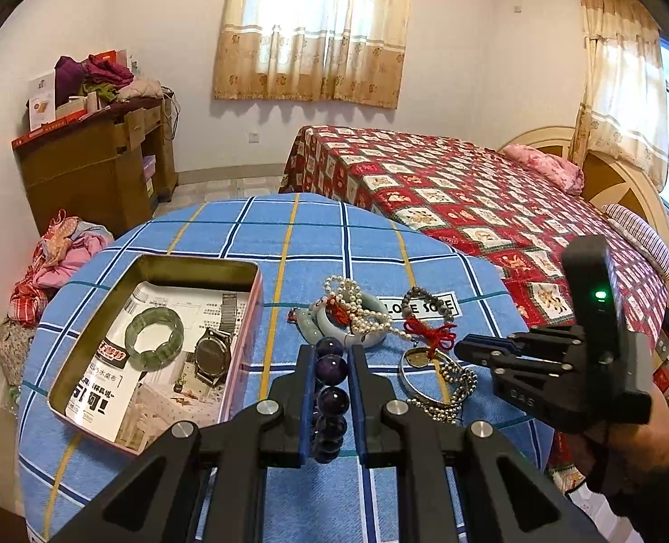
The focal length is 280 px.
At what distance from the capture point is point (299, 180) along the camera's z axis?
4.638 feet

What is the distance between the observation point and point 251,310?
0.733 feet

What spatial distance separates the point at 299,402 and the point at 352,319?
0.189m

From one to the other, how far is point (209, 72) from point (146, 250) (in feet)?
6.539

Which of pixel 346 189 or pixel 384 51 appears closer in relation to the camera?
pixel 346 189

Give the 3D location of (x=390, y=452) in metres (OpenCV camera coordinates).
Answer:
(0.015, 0.048, 0.062)

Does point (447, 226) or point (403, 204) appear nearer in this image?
point (447, 226)

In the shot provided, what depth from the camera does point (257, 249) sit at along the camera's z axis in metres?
0.349

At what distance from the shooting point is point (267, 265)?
1.079 ft

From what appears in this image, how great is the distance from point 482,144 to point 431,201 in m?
2.390

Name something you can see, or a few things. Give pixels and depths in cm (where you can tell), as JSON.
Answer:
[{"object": "desk", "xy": [308, 246], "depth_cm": 36.4}, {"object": "open tin", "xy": [254, 314], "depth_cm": 23.2}, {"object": "purple bead bracelet", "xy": [329, 400]}]

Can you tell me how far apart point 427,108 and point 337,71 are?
933mm

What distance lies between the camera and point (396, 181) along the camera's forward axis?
2.183ft

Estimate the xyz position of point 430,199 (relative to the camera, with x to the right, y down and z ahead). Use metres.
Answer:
(0.217, -0.162, 0.588)

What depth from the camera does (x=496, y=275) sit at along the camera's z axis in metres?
0.323

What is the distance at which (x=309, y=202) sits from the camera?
1.519ft

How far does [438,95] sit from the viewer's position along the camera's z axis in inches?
81.94

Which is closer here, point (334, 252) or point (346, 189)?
point (334, 252)
